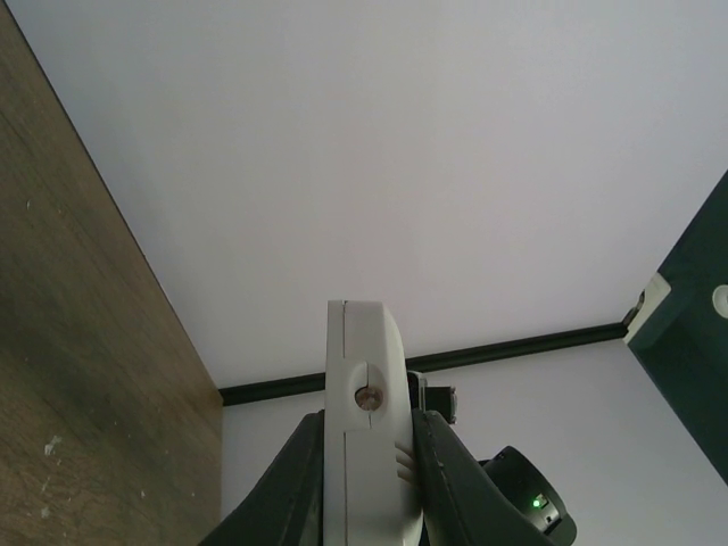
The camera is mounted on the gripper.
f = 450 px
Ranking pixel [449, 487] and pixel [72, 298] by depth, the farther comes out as pixel [72, 298].
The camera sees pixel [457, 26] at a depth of 49 centimetres.
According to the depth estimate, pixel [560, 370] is 100 centimetres from the camera.
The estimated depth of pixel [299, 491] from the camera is 6 centimetres.
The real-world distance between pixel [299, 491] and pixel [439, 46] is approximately 54 centimetres.
